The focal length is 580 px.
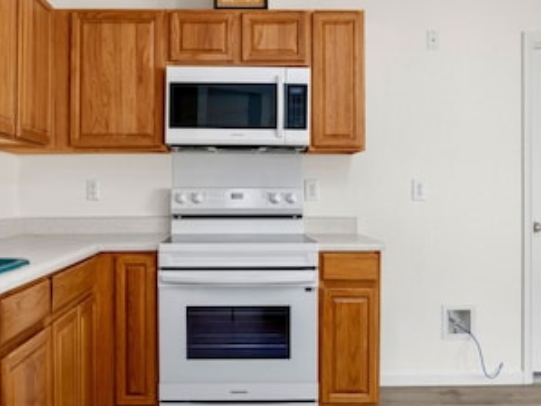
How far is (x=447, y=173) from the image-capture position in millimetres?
3417

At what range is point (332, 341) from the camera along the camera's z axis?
9.04 ft

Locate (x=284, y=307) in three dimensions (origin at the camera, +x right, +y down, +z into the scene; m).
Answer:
(0.06, 0.49, 2.69)

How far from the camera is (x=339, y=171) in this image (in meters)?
3.35

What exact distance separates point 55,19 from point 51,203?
1022 millimetres

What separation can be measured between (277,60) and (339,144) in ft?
1.76

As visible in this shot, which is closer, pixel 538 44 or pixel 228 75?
pixel 228 75

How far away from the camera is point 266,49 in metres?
3.01

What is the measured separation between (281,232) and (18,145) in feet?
4.78

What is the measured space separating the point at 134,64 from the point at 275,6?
35.8 inches

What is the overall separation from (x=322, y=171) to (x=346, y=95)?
1.64 ft

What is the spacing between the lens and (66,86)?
2994 millimetres

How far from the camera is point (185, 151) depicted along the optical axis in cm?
323

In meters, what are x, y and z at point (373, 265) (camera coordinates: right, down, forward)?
(0.49, 0.30, 2.77)

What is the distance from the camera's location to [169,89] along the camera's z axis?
290cm

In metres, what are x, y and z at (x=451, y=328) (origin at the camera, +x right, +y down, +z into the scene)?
(1.05, 0.73, 3.39)

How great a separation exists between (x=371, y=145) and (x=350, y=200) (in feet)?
1.12

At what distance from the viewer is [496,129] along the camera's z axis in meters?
3.43

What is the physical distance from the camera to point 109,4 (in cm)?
331

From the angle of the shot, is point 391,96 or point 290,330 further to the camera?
point 391,96
